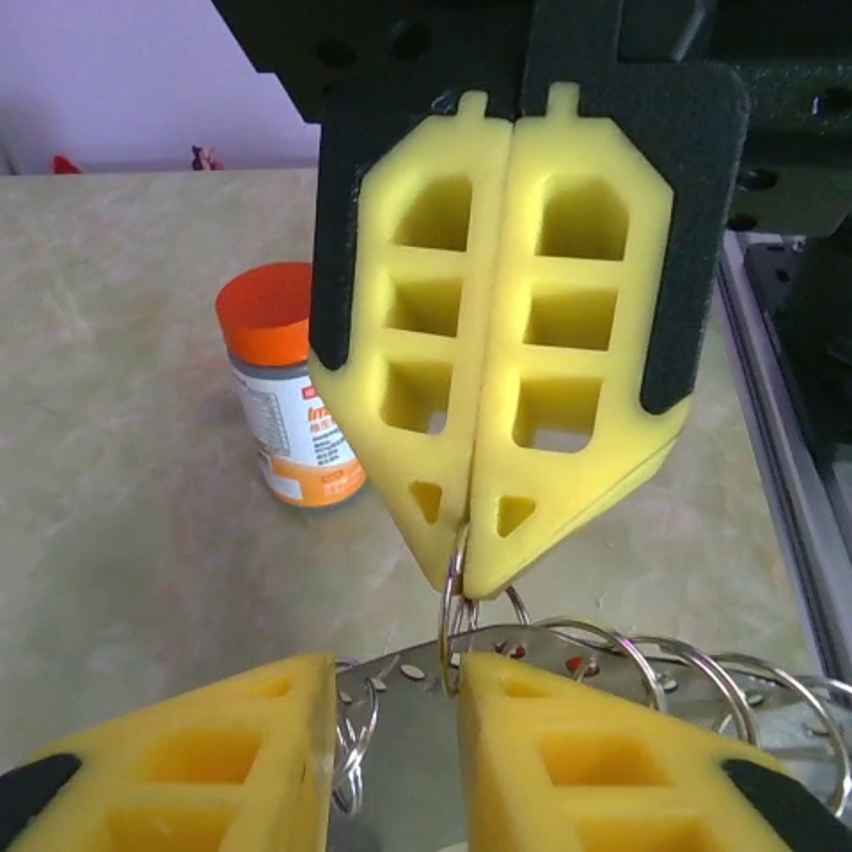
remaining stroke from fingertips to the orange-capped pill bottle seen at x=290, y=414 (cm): 19.0
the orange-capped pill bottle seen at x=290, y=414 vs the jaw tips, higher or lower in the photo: higher
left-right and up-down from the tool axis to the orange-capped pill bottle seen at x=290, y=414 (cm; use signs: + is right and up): (-4.6, -6.7)
